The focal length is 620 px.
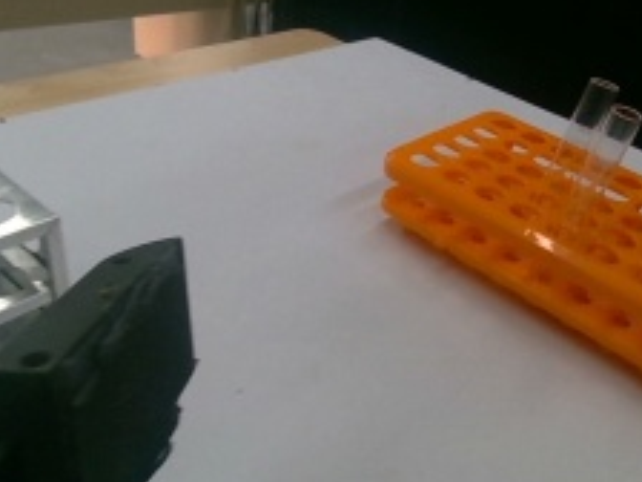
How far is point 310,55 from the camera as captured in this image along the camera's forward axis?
61.4 centimetres

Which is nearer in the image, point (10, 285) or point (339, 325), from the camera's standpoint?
point (10, 285)

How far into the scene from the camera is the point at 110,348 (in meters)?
0.073

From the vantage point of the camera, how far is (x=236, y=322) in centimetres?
30.2

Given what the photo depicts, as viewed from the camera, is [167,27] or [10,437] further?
[167,27]

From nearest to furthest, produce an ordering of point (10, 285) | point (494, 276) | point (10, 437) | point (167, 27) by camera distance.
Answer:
point (10, 437) < point (10, 285) < point (494, 276) < point (167, 27)

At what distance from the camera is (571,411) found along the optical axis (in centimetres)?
27.4

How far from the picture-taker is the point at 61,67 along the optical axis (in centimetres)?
218.5

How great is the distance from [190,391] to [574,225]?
205 millimetres

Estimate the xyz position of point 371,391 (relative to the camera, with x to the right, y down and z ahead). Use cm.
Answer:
(2.3, 6.7, 27.4)

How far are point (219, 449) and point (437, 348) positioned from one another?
0.116 metres

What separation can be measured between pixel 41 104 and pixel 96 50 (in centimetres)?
202.4

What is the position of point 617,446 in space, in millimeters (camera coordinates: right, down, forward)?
(131, 90, 261)

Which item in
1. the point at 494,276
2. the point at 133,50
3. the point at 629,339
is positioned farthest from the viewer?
the point at 133,50

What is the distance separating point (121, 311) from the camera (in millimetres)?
80

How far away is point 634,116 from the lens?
0.885ft

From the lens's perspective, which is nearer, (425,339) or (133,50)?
(425,339)

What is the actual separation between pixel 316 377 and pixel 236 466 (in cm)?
5.7

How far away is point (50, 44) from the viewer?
235.9cm

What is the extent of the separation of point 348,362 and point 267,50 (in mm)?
466

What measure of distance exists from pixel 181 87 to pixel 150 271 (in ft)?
1.494

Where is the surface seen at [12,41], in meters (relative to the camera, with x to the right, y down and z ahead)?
(-1.094, -0.710, 2.339)

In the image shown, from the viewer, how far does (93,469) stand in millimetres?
70
